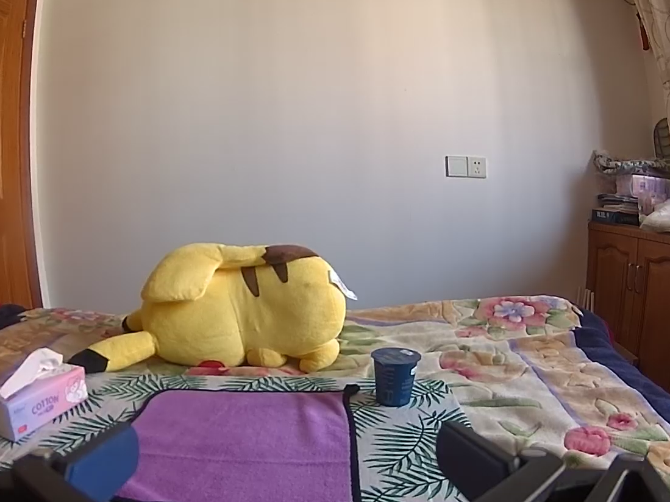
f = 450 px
Q: To check whether a tray fits between them, you run a ruler from the yellow plush toy at pixel (227, 303) toward the dark blue cup at pixel (394, 364). Which way in the picture does it point, right or left?
Options: right | left
A: right
Q: Facing the camera, which way do I nudge the yellow plush toy at pixel (227, 303) so it gets nearer the dark blue cup at pixel (394, 364), my right or left?
Options: left | right
A: left
